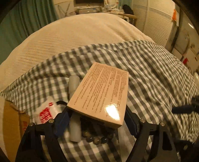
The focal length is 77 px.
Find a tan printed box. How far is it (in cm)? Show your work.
Pixel: (102, 92)
Edges: (80, 82), (126, 102)
Apparent size = √((126 - 80)² + (102 - 82)²) = 50 px
Actual size ≈ 6.8 cm
Depth = focal length · actual size / apparent size = 77 · 6.8 / 50 = 10.5 cm
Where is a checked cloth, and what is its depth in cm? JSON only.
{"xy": [155, 70], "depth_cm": 16.6}
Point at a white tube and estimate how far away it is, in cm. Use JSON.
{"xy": [74, 127], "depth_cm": 10.1}
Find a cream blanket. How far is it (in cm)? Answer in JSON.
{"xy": [74, 37], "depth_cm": 20.2}
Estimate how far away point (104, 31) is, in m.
0.235
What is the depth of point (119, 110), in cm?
8.6
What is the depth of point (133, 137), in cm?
9.9
